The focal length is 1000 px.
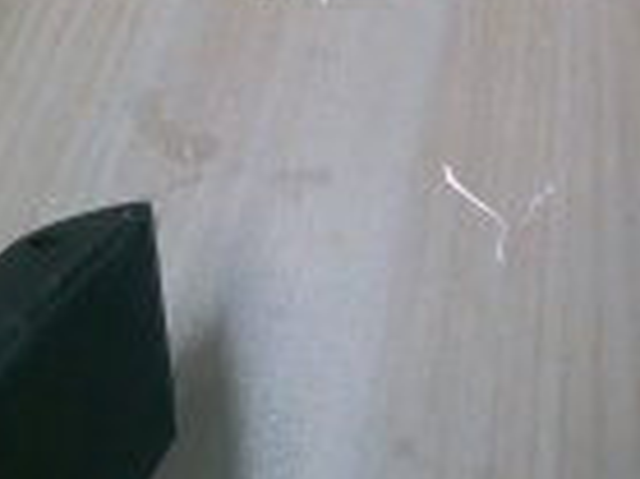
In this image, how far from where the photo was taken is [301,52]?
4.82 inches

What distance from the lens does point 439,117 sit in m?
0.12

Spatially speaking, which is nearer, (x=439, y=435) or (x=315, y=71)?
(x=439, y=435)

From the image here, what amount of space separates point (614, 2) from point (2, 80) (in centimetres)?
7.5

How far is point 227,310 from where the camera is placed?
0.356 feet

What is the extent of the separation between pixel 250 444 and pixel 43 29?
0.06 m

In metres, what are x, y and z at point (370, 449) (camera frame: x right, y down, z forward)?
(0.005, 0.021, 0.100)

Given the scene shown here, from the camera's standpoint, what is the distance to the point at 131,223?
0.08 metres

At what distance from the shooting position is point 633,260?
10.5 cm

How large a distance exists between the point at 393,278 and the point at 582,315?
0.02 meters

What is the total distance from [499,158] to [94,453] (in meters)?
0.06

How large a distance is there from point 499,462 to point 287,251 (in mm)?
32

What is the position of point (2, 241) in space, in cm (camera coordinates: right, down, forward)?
(-3.4, 0.0, 11.6)

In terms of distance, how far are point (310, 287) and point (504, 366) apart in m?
0.02

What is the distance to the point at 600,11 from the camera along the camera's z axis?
0.393ft

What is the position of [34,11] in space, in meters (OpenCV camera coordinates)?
(-0.035, -0.029, 0.130)

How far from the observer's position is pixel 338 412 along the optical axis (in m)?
0.10

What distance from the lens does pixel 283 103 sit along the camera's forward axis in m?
0.12

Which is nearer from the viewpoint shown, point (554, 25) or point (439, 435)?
point (439, 435)

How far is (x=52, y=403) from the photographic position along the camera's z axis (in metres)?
0.07
